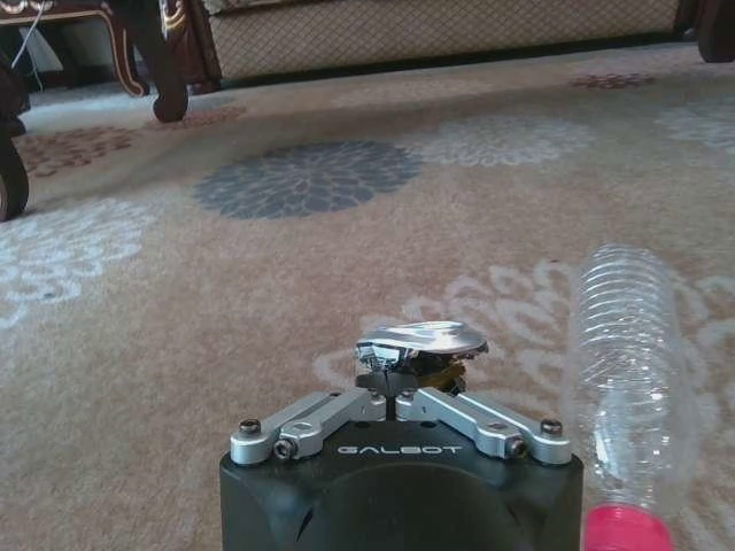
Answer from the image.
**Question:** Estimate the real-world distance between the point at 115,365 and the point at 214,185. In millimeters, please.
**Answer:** About 430 millimeters, straight-line.

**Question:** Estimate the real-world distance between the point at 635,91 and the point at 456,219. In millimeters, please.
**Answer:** About 762 millimeters, straight-line.

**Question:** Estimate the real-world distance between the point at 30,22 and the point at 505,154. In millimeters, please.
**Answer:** About 1935 millimeters, straight-line.

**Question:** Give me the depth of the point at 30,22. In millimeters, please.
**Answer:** I'd say 1688 millimeters.

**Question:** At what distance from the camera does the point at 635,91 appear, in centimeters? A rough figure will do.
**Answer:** Approximately 99 centimeters.

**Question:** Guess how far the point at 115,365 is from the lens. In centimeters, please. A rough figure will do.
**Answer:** It's roughly 36 centimeters from the lens.

